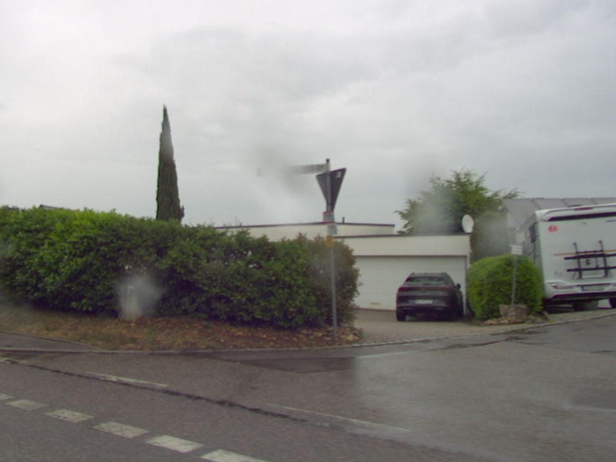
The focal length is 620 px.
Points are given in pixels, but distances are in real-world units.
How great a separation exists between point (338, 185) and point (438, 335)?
10.8 ft

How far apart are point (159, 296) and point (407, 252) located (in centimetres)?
1484

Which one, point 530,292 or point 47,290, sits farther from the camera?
point 530,292

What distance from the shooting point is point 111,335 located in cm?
1020

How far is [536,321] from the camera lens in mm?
14187

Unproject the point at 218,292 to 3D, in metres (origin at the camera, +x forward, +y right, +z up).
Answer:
(10.48, -1.53, -1.02)

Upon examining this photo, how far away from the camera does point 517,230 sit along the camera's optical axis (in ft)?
82.2

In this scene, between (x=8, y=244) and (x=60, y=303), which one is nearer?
(x=60, y=303)

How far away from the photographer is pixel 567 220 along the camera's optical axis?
18.4m

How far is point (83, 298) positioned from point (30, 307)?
1902 millimetres

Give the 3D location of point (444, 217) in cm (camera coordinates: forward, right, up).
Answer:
(3154, 642, 62)

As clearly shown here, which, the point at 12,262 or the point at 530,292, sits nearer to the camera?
the point at 12,262

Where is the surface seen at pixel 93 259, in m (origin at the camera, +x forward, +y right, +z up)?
(11.14, -4.01, -0.51)

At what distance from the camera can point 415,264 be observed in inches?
966

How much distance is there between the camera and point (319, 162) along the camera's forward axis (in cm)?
1087

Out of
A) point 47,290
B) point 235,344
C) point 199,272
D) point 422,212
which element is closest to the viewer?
point 235,344

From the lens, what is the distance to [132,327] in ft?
35.2

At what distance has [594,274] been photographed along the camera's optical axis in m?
18.0

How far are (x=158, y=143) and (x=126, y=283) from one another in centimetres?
2019

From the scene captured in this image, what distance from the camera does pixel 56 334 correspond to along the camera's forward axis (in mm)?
10536

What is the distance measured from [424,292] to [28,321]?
12.0 m

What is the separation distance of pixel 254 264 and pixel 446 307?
10.0 meters

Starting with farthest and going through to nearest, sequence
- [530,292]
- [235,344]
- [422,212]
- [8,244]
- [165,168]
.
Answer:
[422,212]
[165,168]
[530,292]
[8,244]
[235,344]
